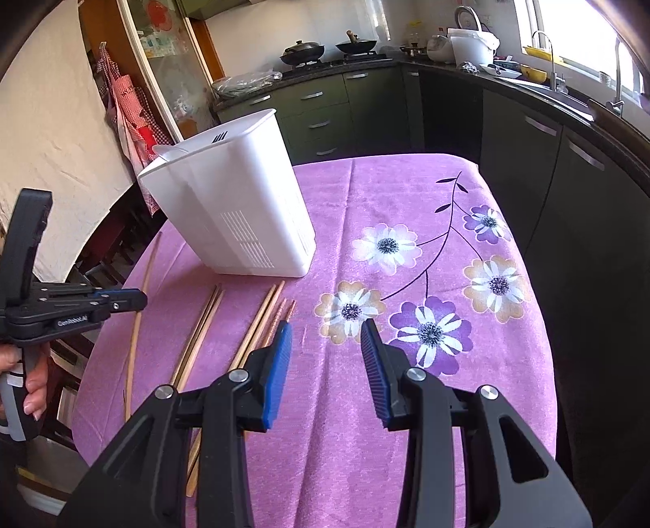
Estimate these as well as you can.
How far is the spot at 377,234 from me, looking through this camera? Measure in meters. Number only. 0.274
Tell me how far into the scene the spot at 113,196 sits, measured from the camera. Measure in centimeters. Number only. 84.6
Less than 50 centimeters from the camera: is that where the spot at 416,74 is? nope
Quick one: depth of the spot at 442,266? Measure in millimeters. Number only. 224
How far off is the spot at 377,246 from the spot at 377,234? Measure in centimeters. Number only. 1.9
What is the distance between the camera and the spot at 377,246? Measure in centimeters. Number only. 26.2
